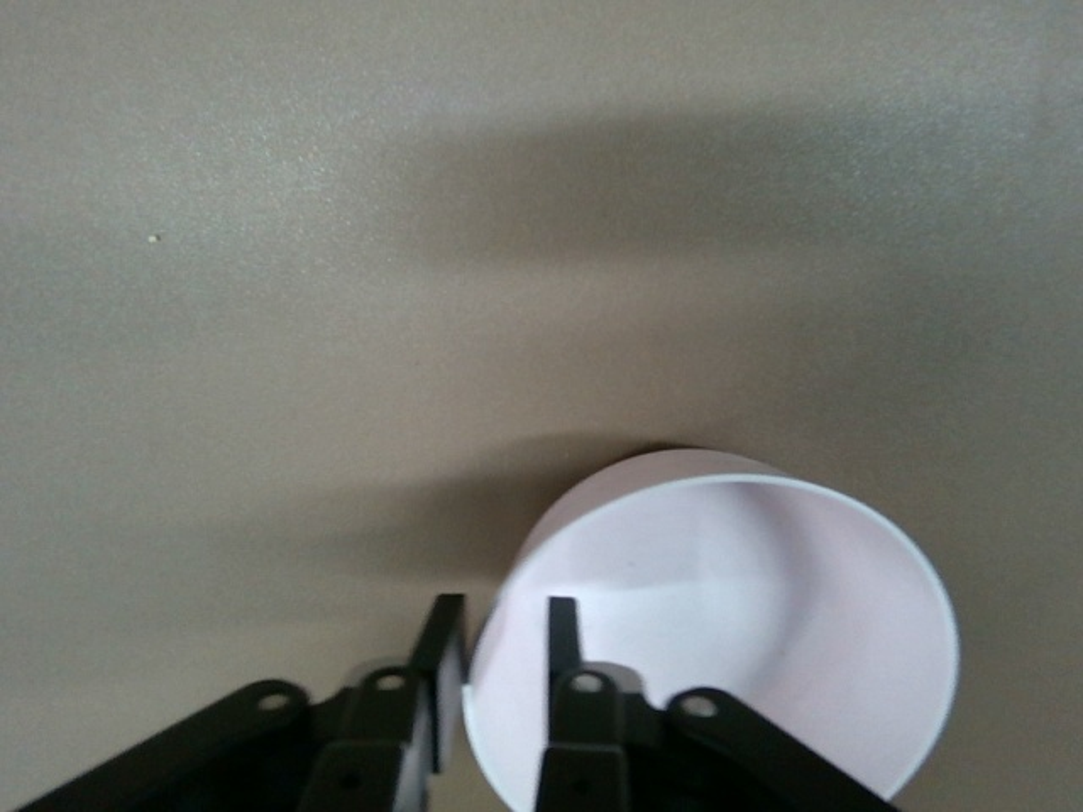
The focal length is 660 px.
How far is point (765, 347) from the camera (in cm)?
17.6
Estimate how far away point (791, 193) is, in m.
0.16
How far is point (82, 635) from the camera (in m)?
0.20
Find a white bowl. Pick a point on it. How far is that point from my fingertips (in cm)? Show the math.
Where the fingertips would meet: at (505, 661), depth ≈ 16.4 cm
White bowl: at (728, 574), depth ≈ 18.0 cm
Forward = object depth − fingertip depth = 18.0 − 16.4 = 1.6 cm
Right of the fingertips ≈ 6.0 cm
Down from the fingertips ≈ -1.8 cm
Distance = √(forward² + right² + down²) = √(1.6² + 6.0² + (-1.8)²) = 6.5 cm
